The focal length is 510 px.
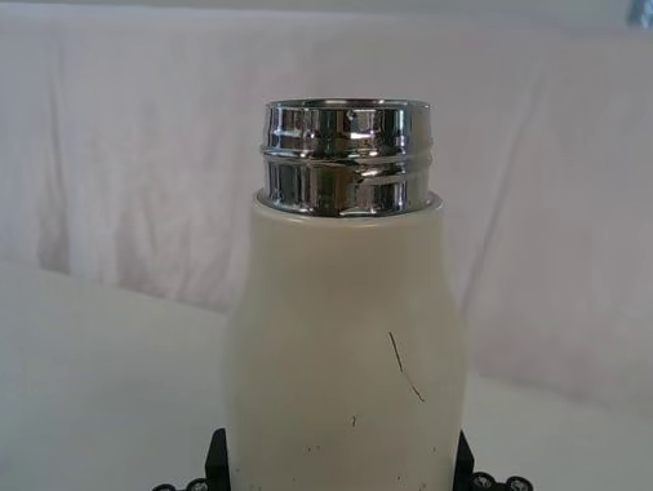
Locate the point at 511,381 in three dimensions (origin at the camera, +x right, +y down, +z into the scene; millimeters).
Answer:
(188, 139, 511)

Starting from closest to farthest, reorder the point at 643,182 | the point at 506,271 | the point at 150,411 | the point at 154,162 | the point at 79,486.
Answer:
1. the point at 79,486
2. the point at 150,411
3. the point at 643,182
4. the point at 506,271
5. the point at 154,162

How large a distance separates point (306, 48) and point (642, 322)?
0.41 metres

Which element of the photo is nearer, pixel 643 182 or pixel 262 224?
pixel 262 224

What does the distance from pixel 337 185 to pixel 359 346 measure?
3.7 cm

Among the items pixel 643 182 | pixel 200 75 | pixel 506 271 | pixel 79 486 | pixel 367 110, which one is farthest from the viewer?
pixel 200 75

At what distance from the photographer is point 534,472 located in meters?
0.35

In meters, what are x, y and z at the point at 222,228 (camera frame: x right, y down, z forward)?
(-0.122, -0.020, 0.597)

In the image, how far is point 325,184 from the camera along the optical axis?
0.11 m

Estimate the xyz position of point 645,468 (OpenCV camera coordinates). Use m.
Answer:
(0.236, 0.164, 0.366)

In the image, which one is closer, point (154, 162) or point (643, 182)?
point (643, 182)

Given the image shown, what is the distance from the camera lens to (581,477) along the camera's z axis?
351mm

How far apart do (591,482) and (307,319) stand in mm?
335

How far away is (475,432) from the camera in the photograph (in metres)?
0.39

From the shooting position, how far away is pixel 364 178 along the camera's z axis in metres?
0.11

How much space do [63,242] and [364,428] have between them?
0.68 meters

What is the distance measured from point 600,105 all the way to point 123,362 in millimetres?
468

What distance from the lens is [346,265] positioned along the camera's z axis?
11.1cm

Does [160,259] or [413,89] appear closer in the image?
[413,89]

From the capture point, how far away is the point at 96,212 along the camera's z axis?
65.7cm

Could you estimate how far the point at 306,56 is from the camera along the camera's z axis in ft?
1.68

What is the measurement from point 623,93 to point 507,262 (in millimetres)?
169

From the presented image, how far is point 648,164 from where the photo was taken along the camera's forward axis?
431mm
